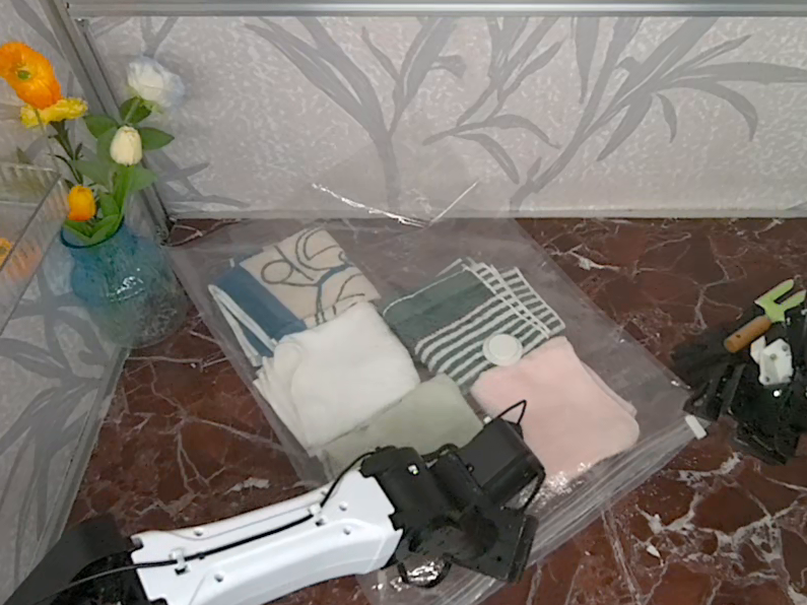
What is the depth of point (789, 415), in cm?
77.6
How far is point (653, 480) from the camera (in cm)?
94.0
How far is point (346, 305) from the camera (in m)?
1.069
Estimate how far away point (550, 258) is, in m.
1.168
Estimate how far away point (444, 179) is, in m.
1.214
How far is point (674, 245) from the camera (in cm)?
120.0
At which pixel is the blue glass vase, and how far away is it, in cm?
(125, 289), 99.1 cm
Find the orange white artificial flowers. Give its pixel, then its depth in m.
(117, 145), 0.902 m
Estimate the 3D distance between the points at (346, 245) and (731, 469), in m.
0.648
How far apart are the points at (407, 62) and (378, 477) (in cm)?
67.1
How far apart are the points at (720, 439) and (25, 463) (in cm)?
87.9
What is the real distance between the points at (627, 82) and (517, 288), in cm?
34.3
